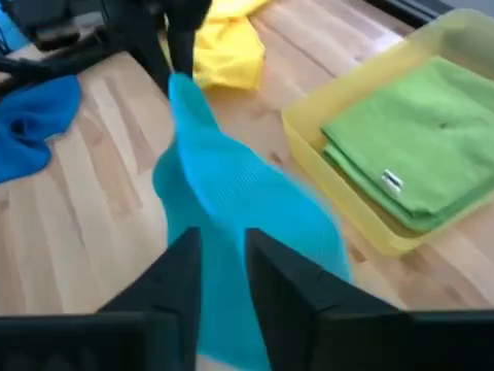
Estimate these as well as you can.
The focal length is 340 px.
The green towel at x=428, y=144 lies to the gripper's right.
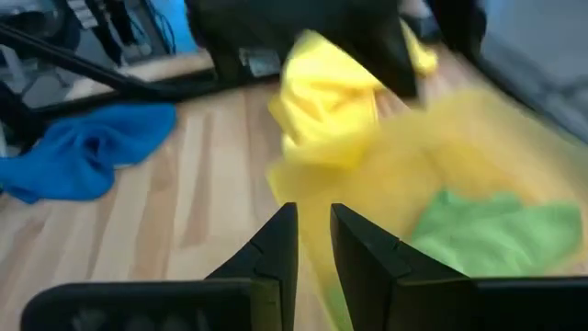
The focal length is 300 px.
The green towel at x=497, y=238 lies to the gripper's right.
